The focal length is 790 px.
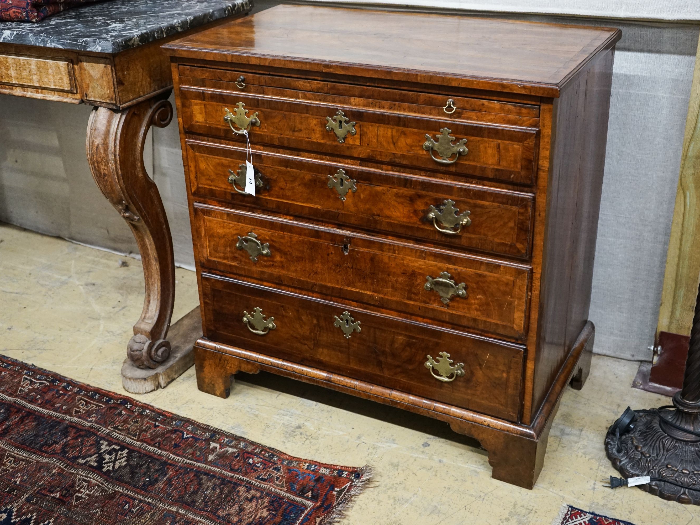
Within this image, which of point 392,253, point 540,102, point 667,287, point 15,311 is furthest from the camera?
point 15,311

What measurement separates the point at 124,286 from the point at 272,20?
3.78 ft

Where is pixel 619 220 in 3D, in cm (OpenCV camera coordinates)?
(72, -11, 211)

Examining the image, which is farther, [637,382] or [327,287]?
[637,382]

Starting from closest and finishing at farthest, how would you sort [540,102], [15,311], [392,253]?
[540,102]
[392,253]
[15,311]

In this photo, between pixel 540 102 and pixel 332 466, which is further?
pixel 332 466

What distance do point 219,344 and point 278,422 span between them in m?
0.26

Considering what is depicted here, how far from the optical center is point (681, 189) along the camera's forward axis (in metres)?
1.98

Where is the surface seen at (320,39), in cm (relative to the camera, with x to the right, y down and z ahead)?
(-6, -49, 175)

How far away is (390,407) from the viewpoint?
2.07 m

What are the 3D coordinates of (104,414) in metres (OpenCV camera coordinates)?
(-0.64, 0.39, 2.05)

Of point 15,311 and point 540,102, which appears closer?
point 540,102

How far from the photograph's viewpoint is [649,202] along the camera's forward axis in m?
2.06

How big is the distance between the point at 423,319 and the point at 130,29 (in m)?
0.93

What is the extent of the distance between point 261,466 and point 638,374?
1071 mm

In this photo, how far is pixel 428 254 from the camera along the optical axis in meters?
1.68

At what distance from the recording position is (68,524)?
1.71 metres

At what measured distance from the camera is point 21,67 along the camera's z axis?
1.83 m

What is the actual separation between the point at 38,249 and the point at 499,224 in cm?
199

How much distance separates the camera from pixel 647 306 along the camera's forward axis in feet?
7.16

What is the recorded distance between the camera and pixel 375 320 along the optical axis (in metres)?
1.82

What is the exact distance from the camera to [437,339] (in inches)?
69.3

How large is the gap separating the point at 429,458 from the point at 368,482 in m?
0.17
